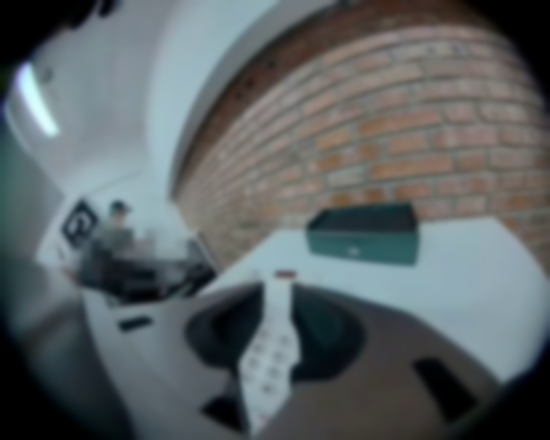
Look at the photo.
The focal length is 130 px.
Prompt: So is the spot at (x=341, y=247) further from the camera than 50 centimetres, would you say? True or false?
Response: False

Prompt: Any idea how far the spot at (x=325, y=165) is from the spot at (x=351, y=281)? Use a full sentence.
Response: The spot at (x=351, y=281) lies at a distance from the spot at (x=325, y=165) of about 31.8 centimetres.

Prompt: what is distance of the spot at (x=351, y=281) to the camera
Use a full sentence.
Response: From the viewpoint of this photo, the spot at (x=351, y=281) is 21.4 centimetres away.

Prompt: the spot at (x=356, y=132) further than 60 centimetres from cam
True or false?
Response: False

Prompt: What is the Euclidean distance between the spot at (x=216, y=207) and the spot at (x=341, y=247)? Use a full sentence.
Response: The real-world distance between the spot at (x=216, y=207) and the spot at (x=341, y=247) is approximately 91.0 centimetres.

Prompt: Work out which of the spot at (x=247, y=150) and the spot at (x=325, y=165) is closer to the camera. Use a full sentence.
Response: Depth-wise, of the spot at (x=247, y=150) and the spot at (x=325, y=165), the nearer is the spot at (x=325, y=165).

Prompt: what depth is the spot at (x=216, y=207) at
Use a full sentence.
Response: Along the camera's viewing axis, the spot at (x=216, y=207) is 92.7 centimetres out.

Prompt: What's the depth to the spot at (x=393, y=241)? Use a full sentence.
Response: In camera coordinates, the spot at (x=393, y=241) has a depth of 18.5 centimetres.

